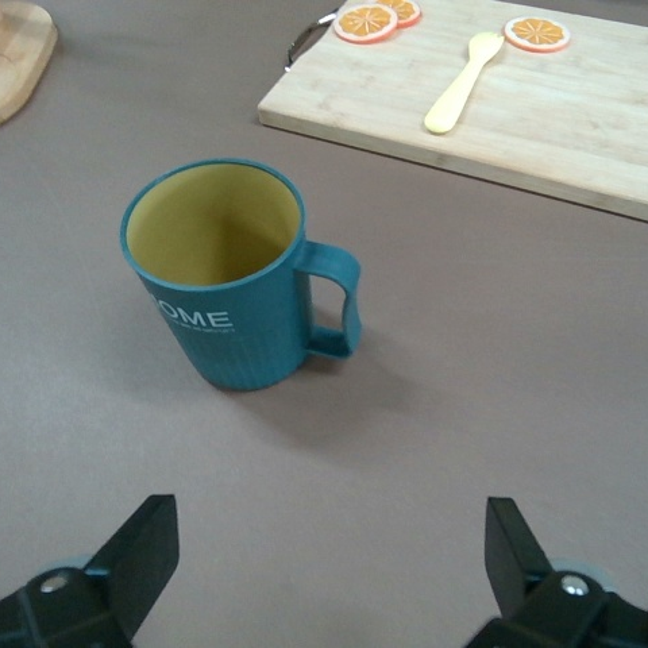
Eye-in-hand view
Question: What two moves in the plane normal to the approach direction would put the TCP in line with the handle at 328,262?
Answer: left by 6 mm, up by 86 mm

Question: How far does the arm still need to advance before the fingertips are even with the handle at 328,262?
Answer: around 81 mm

Question: How far does the cup lie from the point of view of this shot?
Answer: around 300 mm

Question: Is the cup to the gripper's left or to its right?
Answer: left

